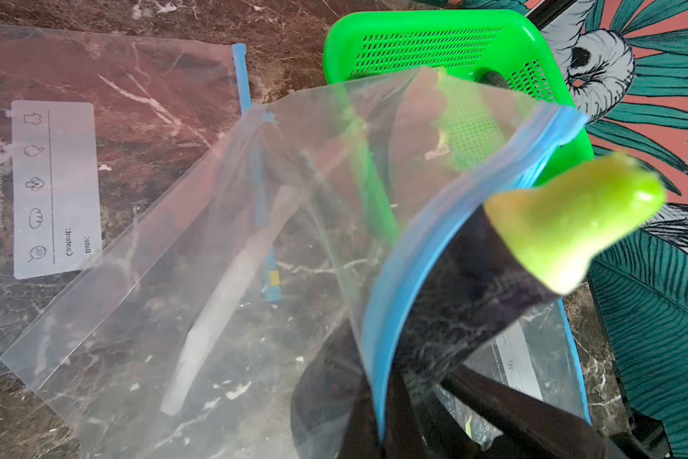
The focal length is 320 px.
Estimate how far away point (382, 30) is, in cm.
35.5
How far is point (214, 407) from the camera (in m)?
0.28
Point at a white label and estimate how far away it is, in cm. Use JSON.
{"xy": [55, 168], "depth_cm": 27.1}
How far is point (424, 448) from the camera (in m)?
0.07
